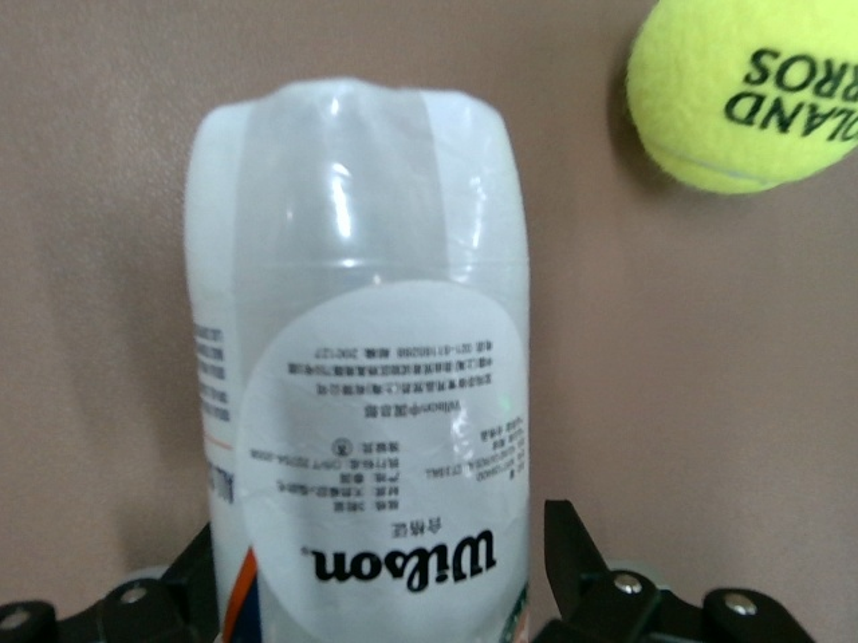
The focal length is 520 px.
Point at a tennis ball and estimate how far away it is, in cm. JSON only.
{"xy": [744, 86], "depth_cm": 12.7}
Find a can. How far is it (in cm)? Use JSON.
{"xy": [362, 389], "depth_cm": 9.2}
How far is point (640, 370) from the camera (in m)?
0.189
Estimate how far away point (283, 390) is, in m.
0.092
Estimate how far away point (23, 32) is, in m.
0.128
